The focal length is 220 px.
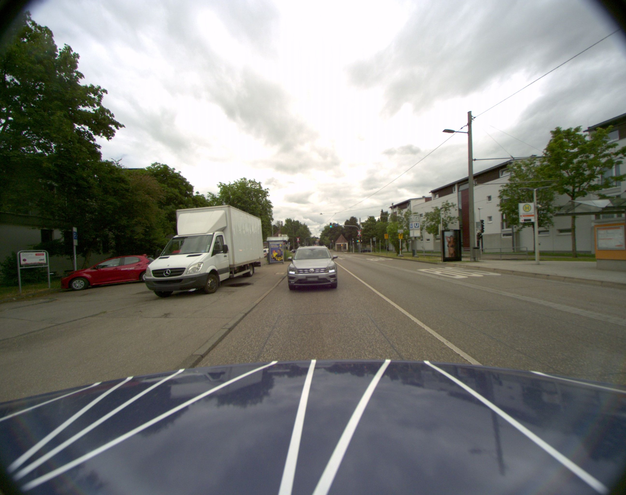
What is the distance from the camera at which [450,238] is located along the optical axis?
15847 mm

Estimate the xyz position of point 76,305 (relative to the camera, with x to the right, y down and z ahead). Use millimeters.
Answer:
(-7911, 1846, 7309)

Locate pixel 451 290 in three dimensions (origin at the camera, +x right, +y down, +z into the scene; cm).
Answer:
(502, 148, 805)

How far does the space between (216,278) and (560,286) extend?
12196 millimetres

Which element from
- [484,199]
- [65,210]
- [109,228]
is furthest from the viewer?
[484,199]

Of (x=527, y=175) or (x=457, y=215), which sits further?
(x=457, y=215)

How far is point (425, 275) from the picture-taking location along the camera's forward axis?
12.0 m

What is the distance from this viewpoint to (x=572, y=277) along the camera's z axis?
8.22m

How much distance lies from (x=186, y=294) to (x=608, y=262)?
50.7 ft

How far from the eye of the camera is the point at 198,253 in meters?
7.88

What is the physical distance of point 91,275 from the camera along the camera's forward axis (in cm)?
1036

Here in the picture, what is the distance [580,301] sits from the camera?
5.90m

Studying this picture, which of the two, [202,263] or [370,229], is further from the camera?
[370,229]

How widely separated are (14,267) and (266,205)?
38.9 metres

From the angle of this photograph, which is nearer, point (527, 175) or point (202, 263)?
point (202, 263)

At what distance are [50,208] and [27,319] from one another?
6.53 meters

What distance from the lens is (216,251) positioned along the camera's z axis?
8396 millimetres

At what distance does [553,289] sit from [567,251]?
22.4 m

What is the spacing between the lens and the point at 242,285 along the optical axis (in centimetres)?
1023

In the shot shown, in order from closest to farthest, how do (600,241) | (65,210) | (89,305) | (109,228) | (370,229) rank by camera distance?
(89,305)
(600,241)
(65,210)
(109,228)
(370,229)

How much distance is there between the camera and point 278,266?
19.8 m

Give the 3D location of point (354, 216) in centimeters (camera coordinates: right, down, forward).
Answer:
(1415, -1191, 7752)

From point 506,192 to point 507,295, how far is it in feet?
75.2
